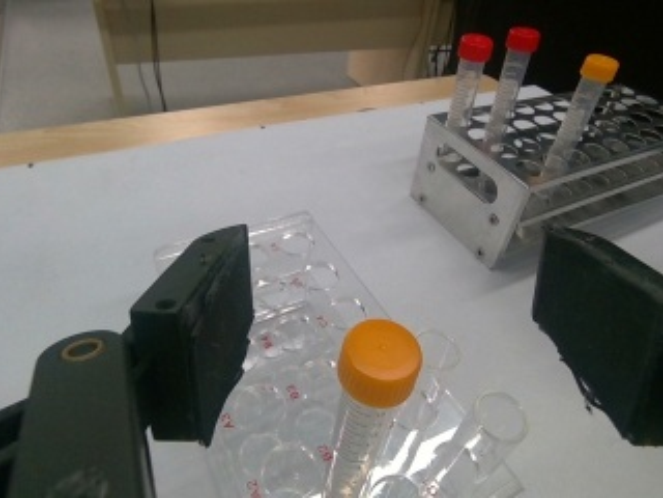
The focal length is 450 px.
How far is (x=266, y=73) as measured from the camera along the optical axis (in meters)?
2.354

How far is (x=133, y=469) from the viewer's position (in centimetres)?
4.7

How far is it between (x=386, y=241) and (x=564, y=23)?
1177 millimetres

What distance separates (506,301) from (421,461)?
180mm

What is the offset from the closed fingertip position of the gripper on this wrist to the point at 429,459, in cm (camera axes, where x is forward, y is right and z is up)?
(3.6, 1.9, -6.8)

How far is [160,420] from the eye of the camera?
0.074 metres

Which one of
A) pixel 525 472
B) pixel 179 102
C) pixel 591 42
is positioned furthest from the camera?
pixel 179 102

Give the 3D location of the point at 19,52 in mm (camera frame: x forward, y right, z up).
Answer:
(2290, -1557, 979)

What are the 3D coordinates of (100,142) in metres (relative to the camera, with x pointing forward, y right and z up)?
(0.443, -0.224, 0.104)

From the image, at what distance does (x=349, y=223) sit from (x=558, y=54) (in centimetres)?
117.3

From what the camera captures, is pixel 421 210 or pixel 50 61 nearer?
pixel 421 210

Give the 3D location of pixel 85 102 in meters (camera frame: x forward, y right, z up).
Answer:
(1.941, -1.043, 0.621)

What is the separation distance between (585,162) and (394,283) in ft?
0.509

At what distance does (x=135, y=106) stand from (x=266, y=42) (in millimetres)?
512

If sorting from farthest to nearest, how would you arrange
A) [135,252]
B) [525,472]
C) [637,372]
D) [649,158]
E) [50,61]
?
[50,61] → [649,158] → [135,252] → [525,472] → [637,372]

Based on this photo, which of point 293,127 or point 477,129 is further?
point 293,127

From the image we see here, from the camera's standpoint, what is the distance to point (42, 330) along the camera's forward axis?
25.3cm

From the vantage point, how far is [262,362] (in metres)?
0.171

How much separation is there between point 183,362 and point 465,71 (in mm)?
289

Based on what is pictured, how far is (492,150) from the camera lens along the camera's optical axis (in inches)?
11.90

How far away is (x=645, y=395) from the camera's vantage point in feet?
0.227

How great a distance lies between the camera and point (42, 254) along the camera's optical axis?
11.69 inches

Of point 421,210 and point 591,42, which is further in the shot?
point 591,42

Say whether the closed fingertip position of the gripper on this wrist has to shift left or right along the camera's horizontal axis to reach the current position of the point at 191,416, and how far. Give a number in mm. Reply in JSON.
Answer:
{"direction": "left", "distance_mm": 36}

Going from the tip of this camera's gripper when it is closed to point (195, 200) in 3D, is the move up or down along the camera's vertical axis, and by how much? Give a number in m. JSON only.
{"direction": "up", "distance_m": 0.040}

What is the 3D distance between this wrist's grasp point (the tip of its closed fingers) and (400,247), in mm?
223

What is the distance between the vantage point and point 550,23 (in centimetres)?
120.4
